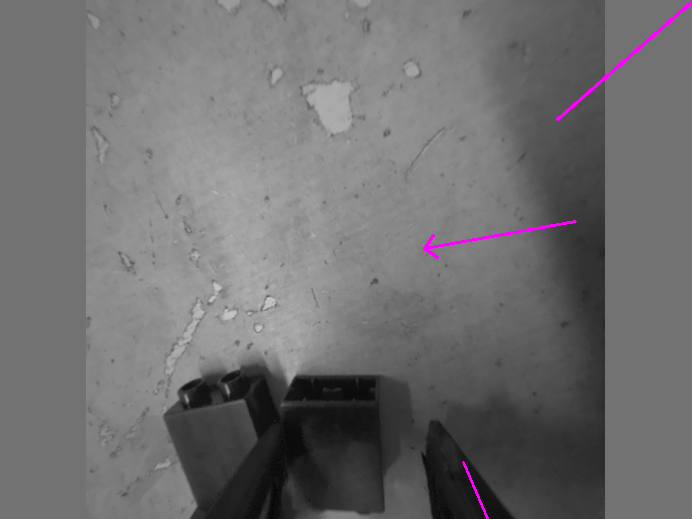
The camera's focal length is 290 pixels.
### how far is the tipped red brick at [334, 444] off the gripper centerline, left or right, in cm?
left by 0.4cm

